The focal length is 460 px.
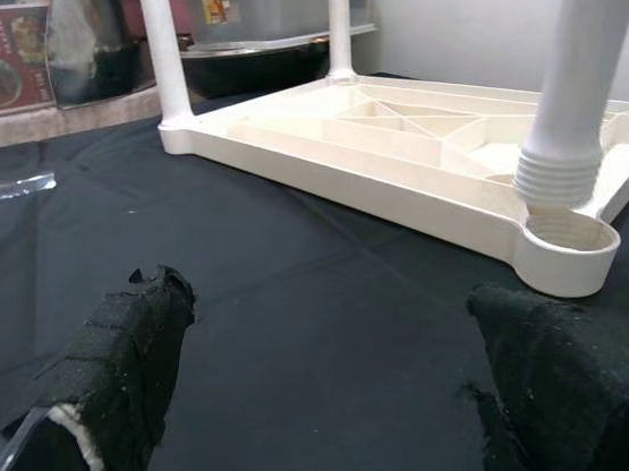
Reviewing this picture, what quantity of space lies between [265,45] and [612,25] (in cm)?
60.7

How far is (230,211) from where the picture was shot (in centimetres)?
42.2

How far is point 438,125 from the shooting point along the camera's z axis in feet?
1.67

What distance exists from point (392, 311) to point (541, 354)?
0.20 metres

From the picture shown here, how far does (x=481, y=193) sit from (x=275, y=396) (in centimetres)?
21.7

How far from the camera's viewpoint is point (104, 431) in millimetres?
63

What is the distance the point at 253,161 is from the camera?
489 mm

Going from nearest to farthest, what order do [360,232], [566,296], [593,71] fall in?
[593,71], [566,296], [360,232]

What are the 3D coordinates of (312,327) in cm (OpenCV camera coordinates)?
(-0.1, 5.4, 27.2)

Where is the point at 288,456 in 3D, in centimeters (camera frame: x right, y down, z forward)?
(-1.1, 9.5, 19.8)

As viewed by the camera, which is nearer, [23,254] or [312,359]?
[312,359]

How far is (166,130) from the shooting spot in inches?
22.23

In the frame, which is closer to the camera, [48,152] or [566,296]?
[566,296]

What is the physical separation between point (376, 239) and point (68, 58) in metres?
0.81

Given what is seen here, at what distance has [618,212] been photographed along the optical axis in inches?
13.83

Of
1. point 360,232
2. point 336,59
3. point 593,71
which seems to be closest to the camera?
point 593,71

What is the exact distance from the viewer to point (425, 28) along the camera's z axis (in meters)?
0.79

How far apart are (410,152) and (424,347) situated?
0.835 feet

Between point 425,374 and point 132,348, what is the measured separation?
0.624 ft

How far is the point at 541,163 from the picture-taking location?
26.5 centimetres

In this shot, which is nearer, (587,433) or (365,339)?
(587,433)

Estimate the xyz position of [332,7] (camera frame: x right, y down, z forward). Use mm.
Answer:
(28, -348, 702)

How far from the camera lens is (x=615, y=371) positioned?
0.06m
